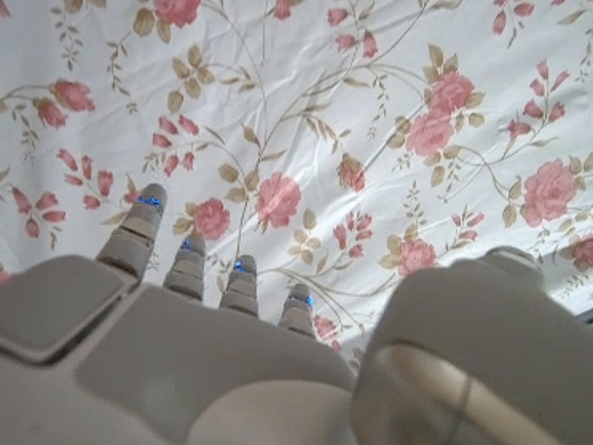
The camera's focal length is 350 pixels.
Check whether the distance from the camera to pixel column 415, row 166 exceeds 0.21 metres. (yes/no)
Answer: Yes.
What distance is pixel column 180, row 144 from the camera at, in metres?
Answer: Approx. 0.398 metres.
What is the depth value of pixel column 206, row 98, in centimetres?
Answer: Approx. 39.1 centimetres.
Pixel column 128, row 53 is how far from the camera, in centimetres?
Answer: Approx. 35.6 centimetres.
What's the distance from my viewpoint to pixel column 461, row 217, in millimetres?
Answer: Approx. 518 millimetres.
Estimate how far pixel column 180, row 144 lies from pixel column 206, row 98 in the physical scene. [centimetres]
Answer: Approx. 5.6 centimetres.
